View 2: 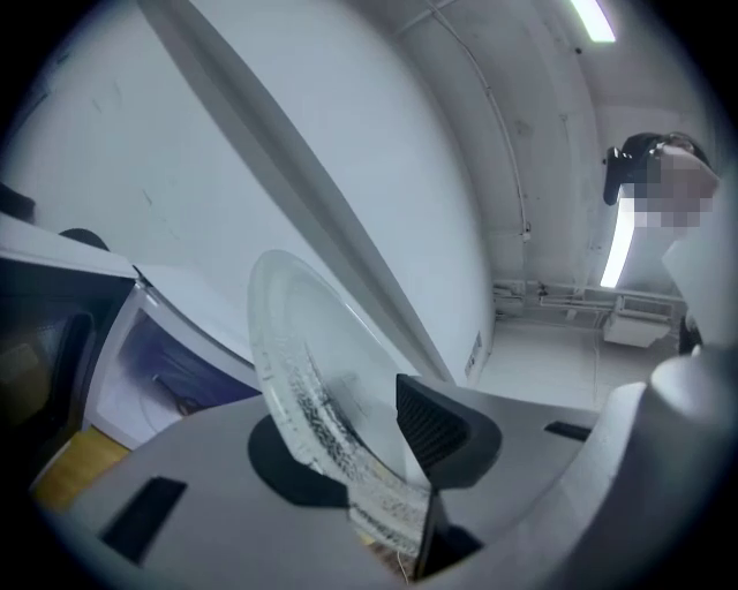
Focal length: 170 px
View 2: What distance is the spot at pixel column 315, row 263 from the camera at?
72.9cm
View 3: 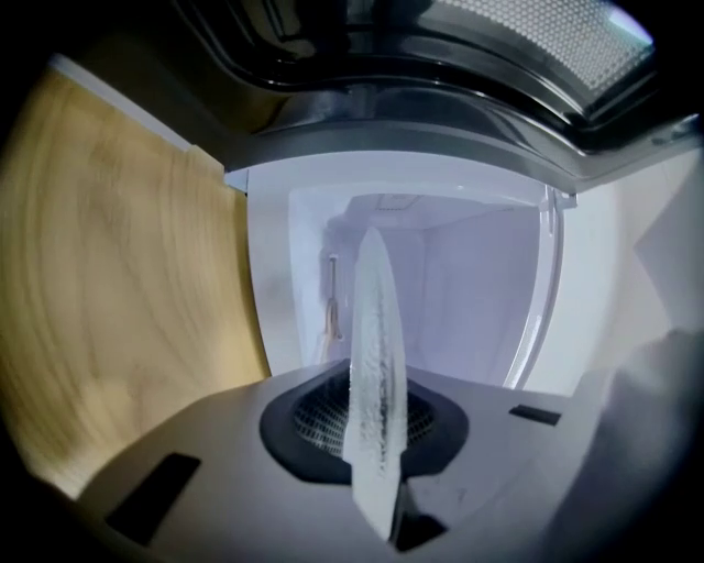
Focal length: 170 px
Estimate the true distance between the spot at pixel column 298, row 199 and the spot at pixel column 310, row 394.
11.1cm
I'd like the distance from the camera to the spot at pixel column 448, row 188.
8.9cm
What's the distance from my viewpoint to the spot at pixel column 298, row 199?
9.7cm
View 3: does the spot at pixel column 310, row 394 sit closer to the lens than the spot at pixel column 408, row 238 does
yes
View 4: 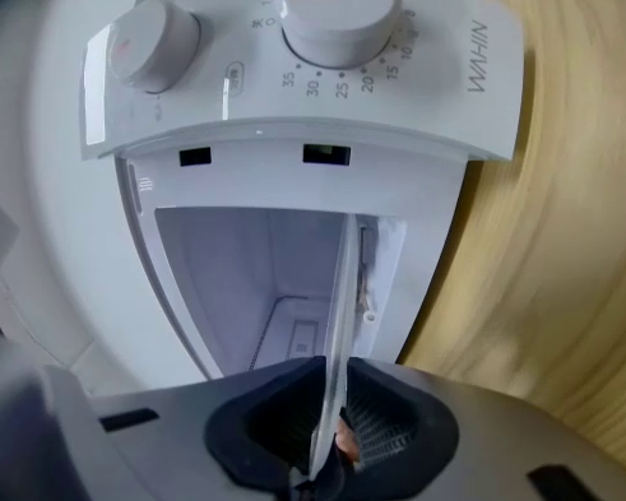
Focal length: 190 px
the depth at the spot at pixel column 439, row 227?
10.5cm
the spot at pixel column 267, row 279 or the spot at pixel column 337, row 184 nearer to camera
the spot at pixel column 337, row 184
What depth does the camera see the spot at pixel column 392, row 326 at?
14.5cm
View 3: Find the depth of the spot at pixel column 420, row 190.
9.3cm
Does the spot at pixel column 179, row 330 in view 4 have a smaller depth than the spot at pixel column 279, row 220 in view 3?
no
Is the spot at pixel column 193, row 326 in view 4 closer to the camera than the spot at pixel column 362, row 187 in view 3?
no
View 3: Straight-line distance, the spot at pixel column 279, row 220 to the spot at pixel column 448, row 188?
10.7cm
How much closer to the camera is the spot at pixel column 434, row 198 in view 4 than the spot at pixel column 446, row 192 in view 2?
106.8cm
